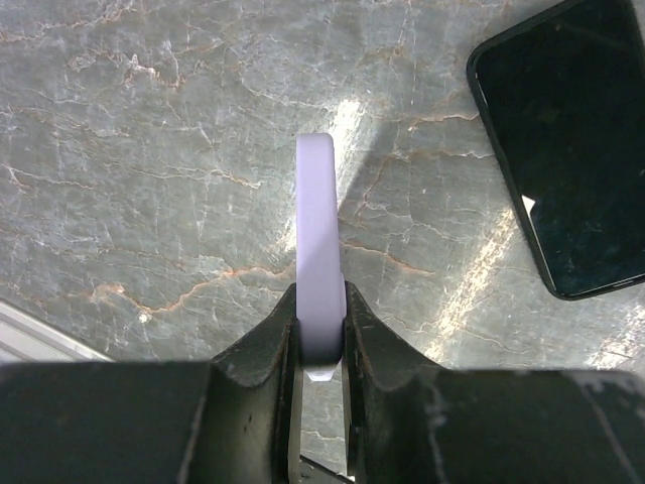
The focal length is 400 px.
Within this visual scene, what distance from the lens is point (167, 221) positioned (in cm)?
27.6

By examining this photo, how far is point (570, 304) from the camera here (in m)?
0.235

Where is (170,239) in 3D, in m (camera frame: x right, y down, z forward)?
(-0.112, -0.003, 0.279)

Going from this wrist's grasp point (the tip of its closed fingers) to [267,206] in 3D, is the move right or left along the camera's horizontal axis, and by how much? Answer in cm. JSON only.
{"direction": "left", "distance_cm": 3.8}

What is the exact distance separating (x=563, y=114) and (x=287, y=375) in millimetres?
197

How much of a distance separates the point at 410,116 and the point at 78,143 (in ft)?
0.744

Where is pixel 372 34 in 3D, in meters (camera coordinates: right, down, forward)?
(0.024, -0.115, 0.215)

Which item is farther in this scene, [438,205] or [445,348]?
[445,348]

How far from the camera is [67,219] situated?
293mm

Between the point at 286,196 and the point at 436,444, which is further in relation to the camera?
the point at 286,196

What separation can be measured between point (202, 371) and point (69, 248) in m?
0.323

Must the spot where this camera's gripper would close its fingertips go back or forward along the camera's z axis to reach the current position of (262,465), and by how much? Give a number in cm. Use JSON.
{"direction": "back", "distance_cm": 8.6}

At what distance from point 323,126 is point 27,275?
272mm

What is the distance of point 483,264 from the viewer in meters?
0.239

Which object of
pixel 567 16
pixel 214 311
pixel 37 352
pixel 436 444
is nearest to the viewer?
pixel 436 444

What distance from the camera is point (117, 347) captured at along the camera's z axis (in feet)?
1.046

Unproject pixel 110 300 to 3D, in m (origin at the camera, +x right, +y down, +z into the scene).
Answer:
(-0.170, 0.045, 0.306)

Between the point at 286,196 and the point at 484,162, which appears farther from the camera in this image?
the point at 286,196

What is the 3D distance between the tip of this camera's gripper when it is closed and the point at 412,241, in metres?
0.110

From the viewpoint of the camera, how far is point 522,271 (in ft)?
0.771

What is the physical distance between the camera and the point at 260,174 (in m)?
0.252

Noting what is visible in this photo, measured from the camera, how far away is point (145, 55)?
0.245 meters

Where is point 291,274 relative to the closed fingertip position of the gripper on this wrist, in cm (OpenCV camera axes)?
(-2.3, 0.2, 11.8)

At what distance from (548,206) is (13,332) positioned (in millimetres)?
423

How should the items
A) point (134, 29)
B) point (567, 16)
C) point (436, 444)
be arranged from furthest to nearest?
point (134, 29) > point (567, 16) > point (436, 444)

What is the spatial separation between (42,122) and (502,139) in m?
0.301

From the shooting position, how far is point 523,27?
19.1cm
